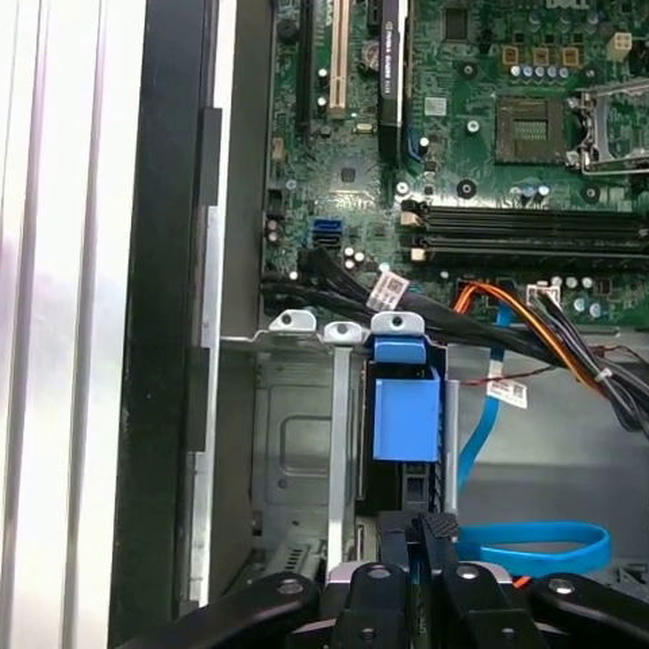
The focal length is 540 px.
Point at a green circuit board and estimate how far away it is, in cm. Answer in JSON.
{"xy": [326, 169], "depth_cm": 32.3}
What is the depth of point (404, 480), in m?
0.175
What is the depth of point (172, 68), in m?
0.165
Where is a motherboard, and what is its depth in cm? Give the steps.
Location: (429, 127)
Endpoints: (269, 164), (648, 164)
Size in pixels = 648 - 269 = 379 px
Actual size ≈ 22.6 cm
Distance from the camera = focal length × actual size / size in pixels = 540 × 22.6 / 379 = 32.2 cm
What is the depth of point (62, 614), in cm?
32.3
